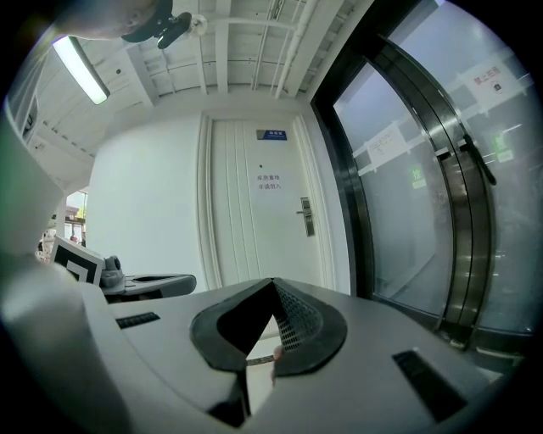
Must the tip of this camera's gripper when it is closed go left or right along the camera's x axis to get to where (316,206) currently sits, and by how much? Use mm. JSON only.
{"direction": "right", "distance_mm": 383}

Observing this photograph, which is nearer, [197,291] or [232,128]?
[197,291]

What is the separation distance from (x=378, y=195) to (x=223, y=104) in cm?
168.2

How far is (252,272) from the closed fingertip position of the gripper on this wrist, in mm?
916

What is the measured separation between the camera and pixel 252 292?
0.082 meters

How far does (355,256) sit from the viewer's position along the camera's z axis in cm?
100.4

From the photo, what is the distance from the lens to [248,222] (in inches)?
38.25

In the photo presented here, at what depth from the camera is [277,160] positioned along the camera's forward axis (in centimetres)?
108.1

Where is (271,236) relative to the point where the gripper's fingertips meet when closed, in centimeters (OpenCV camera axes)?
(0.2, 11.0, 88.5)

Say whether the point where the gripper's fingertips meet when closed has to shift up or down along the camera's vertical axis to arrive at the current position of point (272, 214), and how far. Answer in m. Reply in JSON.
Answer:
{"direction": "up", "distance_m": 0.069}

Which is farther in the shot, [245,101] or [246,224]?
[245,101]

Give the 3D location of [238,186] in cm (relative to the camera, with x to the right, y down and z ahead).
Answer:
(-27.0, -23.4, 99.2)

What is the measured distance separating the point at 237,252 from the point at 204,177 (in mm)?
630

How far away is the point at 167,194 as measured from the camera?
822mm

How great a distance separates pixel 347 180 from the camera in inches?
42.77

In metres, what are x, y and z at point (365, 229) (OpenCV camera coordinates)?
(0.826, 0.118, 0.995)

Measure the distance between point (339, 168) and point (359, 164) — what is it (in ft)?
0.602

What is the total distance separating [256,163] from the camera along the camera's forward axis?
104.4cm

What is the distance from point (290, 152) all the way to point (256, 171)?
38.6cm

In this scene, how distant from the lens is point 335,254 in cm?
103.8

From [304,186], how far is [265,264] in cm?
72.5

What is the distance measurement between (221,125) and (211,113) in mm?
188

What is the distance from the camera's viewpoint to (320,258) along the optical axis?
1026mm

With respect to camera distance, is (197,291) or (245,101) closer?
(197,291)

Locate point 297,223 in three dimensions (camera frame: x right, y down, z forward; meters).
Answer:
(0.205, 0.060, 1.043)
